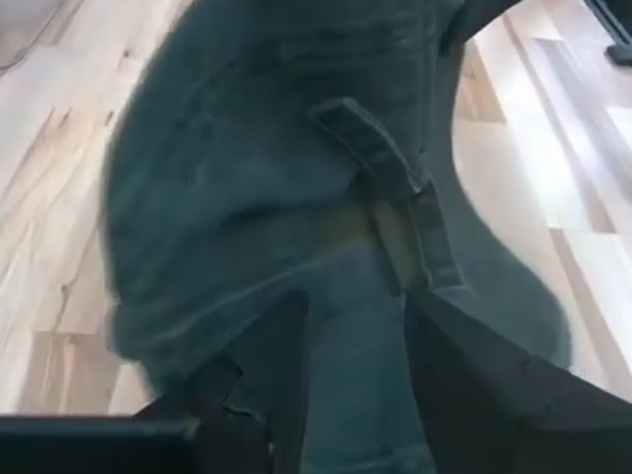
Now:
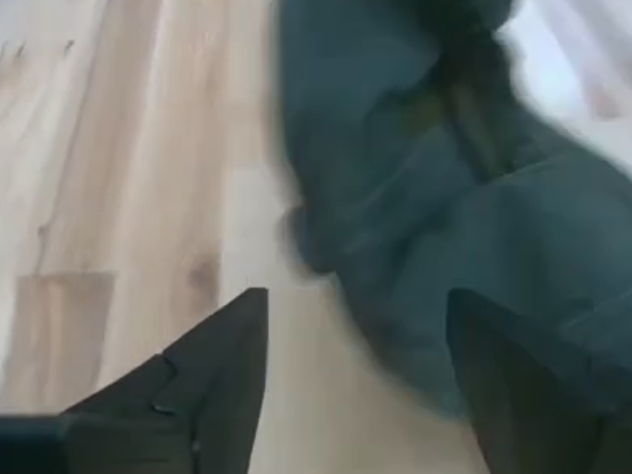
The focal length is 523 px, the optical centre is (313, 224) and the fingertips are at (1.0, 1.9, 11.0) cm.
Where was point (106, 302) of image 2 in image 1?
[115, 367]
